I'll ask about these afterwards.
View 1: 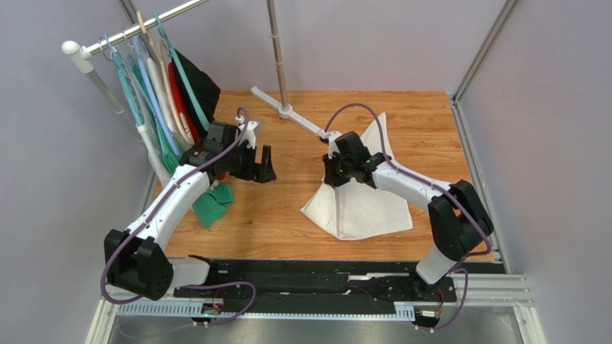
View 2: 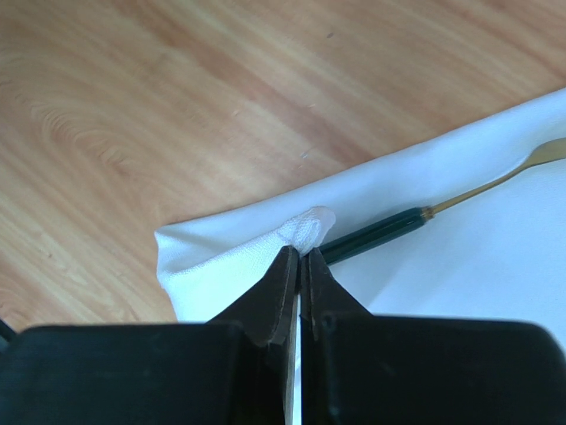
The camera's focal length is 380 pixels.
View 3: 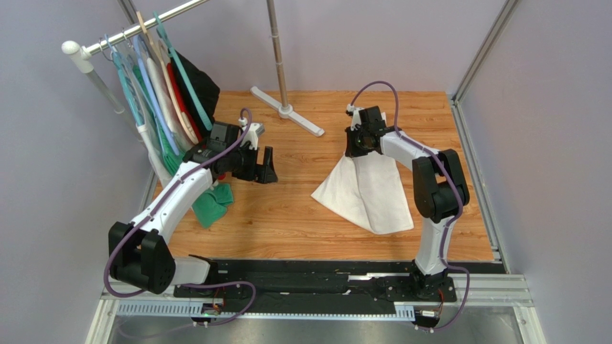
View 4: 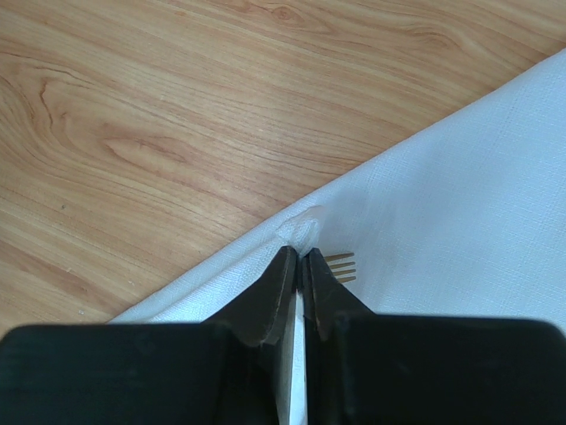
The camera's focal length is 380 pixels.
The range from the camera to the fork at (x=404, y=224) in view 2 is 197 mm.
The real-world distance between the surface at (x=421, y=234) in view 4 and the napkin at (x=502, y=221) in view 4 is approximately 33 mm.
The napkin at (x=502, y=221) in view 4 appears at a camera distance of 154 mm.
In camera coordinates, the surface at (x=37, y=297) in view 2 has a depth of 297 mm.
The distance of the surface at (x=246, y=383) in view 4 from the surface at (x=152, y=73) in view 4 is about 172 mm.
